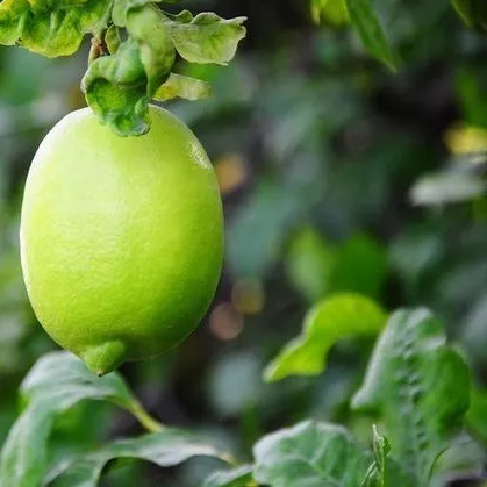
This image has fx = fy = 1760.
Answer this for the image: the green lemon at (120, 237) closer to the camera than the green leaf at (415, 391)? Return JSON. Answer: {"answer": true}
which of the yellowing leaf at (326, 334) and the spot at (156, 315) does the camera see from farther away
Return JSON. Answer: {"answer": "yellowing leaf at (326, 334)"}
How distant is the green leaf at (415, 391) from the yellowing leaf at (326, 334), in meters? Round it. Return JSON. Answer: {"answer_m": 0.06}
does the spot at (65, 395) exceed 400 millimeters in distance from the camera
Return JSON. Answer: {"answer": true}
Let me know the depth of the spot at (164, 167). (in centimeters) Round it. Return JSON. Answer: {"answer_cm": 52}
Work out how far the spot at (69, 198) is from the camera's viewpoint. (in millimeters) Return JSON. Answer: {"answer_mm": 520}
